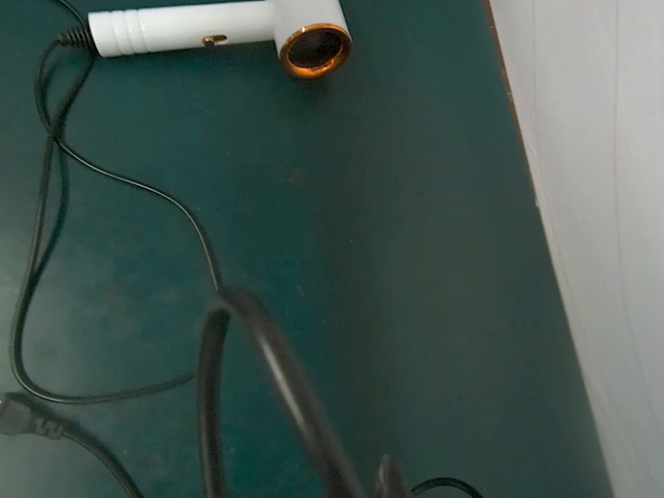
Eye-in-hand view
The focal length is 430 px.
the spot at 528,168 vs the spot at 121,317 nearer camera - The spot at 121,317.
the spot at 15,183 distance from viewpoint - 372 mm.
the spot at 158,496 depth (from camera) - 340 mm.
